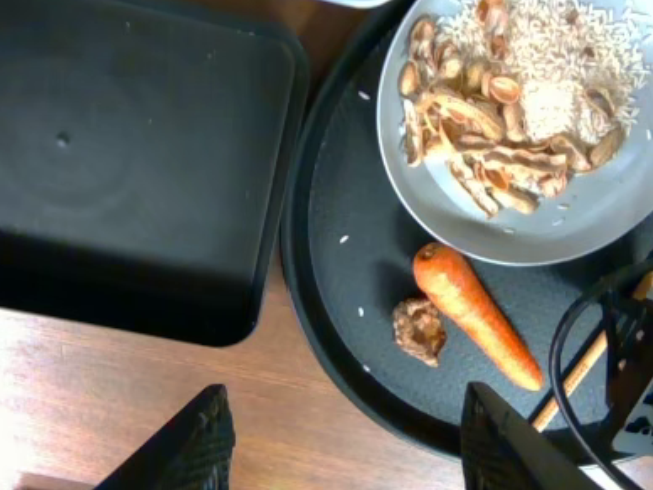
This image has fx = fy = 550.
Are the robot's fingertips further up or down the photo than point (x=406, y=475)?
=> up
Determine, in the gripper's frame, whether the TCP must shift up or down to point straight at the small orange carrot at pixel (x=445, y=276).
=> down
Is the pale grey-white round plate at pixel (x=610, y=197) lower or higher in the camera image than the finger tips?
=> higher
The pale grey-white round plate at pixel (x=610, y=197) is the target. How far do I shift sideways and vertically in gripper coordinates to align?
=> 158 millimeters right, then 62 millimeters down
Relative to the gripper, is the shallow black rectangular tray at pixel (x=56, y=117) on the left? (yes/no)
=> yes
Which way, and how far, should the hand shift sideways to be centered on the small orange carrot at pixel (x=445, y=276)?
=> 55 millimeters right
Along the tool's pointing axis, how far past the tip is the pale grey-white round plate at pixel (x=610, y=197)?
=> 233 millimeters
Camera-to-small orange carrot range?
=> 323 millimeters
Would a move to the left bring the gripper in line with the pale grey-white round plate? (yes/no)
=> no
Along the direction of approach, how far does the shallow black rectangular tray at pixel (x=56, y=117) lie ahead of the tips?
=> 235 millimeters
